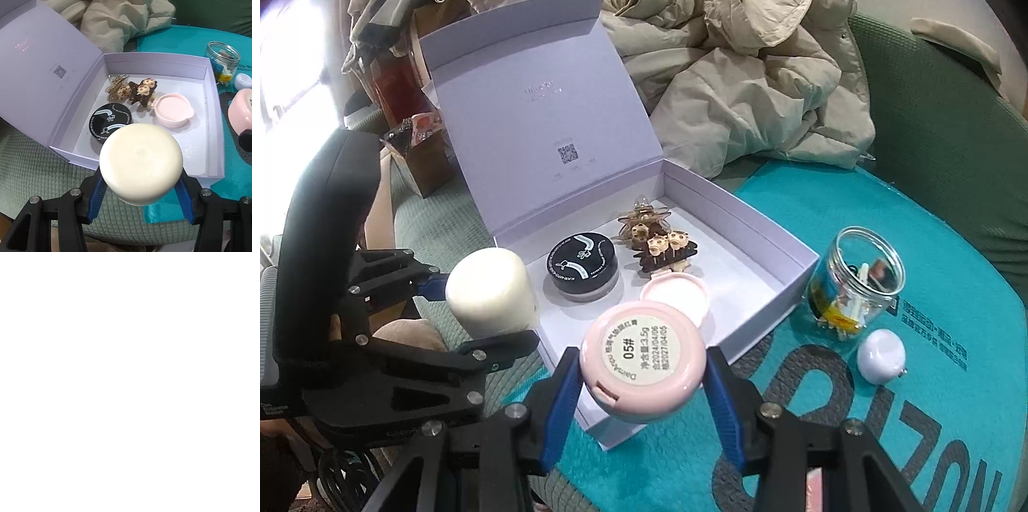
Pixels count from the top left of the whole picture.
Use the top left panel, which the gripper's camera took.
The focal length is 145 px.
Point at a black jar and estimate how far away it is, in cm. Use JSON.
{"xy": [110, 123], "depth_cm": 20.2}
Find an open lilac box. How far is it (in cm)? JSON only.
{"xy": [207, 68], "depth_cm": 24.5}
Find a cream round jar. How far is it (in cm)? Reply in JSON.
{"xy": [141, 163], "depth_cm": 7.7}
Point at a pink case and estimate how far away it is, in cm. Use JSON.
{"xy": [173, 113], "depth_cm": 21.6}
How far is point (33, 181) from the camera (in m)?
0.19
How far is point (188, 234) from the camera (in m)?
0.16
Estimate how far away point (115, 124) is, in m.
0.20
